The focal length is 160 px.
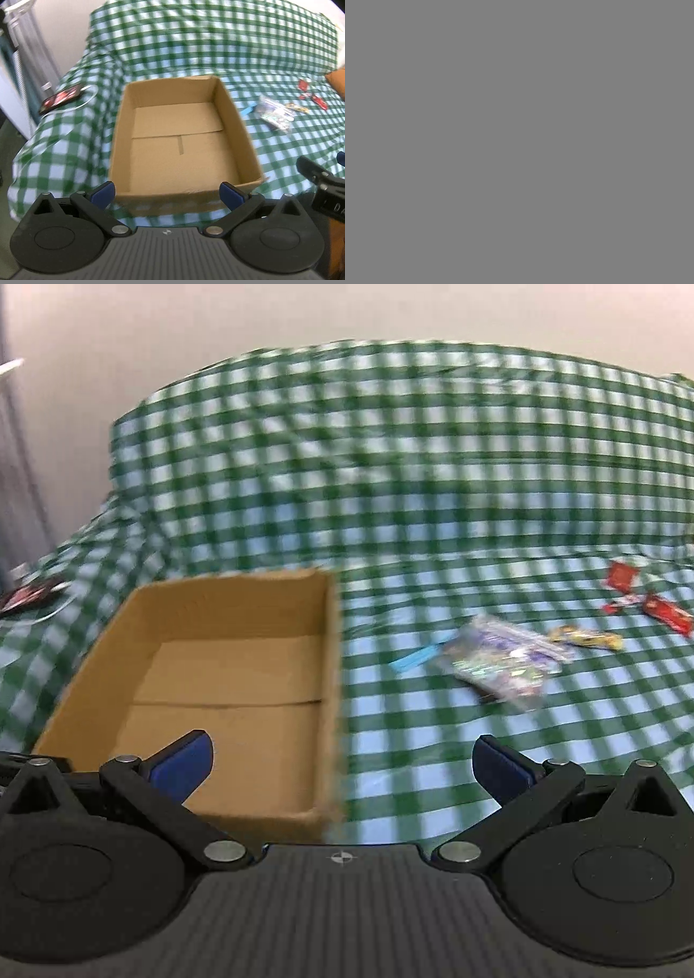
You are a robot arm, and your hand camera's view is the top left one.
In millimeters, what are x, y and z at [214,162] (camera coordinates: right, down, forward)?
(112, 46, 377)

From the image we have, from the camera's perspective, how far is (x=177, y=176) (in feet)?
1.18

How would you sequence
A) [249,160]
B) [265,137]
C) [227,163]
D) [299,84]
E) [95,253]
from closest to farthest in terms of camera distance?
[95,253] < [249,160] < [227,163] < [265,137] < [299,84]

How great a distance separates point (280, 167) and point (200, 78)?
343 mm

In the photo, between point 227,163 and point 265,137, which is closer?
point 227,163

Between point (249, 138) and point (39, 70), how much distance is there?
3.108 feet

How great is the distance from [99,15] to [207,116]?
1.972 ft

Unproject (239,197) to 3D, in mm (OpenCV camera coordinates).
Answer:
(49, 37, 99)

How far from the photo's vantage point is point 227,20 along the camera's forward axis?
1.621 feet

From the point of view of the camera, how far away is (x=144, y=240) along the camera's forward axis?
5.3cm

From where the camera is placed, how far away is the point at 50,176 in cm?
24.7

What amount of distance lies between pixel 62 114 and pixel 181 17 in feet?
1.84

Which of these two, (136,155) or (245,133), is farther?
(136,155)

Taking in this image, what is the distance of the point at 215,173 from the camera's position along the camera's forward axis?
1.179 ft

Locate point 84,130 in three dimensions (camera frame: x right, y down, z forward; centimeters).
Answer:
(-19.9, -3.3, 34.2)

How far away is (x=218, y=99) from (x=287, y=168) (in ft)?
0.97

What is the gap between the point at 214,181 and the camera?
0.35 metres

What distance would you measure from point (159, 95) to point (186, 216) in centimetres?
35.2

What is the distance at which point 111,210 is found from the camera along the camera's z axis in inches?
13.35

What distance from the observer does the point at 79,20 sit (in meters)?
0.56

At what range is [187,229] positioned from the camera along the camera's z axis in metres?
0.06

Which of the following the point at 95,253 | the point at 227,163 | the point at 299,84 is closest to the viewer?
the point at 95,253

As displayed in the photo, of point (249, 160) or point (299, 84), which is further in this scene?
point (299, 84)
